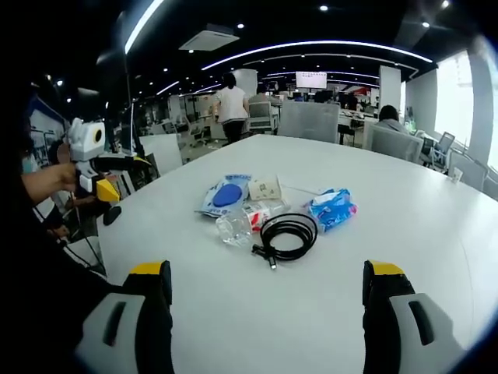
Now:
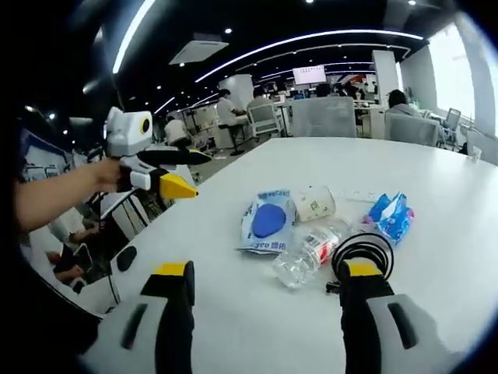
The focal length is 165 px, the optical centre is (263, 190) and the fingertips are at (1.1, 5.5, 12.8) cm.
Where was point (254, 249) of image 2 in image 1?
[208, 212]
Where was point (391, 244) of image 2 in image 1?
[319, 227]
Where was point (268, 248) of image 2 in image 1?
[219, 213]
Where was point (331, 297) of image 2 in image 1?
[255, 257]
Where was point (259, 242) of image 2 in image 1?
[214, 209]
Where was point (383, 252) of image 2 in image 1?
[310, 233]
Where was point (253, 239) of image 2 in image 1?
[211, 207]
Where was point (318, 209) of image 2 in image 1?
[266, 190]
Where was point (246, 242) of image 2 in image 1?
[204, 208]
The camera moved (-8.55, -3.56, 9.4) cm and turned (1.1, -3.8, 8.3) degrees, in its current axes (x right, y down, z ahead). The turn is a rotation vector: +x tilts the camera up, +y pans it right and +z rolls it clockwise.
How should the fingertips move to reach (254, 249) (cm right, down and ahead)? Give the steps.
Match in image 1: (208, 212)
Lens distortion: too large to triangulate
Estimated depth ≈ 31.4 cm
Right of the camera ≈ -1.8 cm
Down from the camera ≈ 11.8 cm
Offset = (right, down, depth) - fingertips = (-1.8, 11.8, 31.4) - (1.1, 5.5, 12.8) = (-2.9, 6.3, 18.6) cm
Between the fingers? no
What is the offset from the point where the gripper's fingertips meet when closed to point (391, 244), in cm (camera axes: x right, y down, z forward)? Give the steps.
Match in image 1: (319, 227)
Lens distortion: too large to triangulate
Estimated depth ≈ 23.4 cm
Right of the camera ≈ 24.7 cm
Down from the camera ≈ 10.4 cm
Offset = (right, down, depth) - fingertips = (24.7, 10.4, 23.4) - (1.1, 5.5, 12.8) = (23.6, 4.9, 10.6) cm
Between the fingers? no
